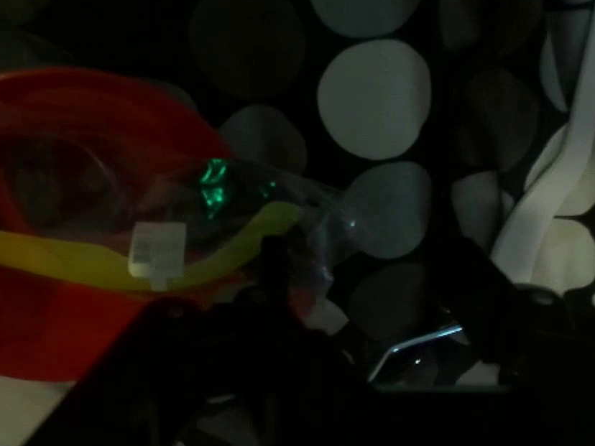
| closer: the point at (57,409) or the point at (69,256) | point at (57,409) |
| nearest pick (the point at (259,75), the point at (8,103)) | point at (8,103) |
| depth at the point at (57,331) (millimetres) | 204 |
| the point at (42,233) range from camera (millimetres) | 174 |
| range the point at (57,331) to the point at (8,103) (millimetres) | 90 |
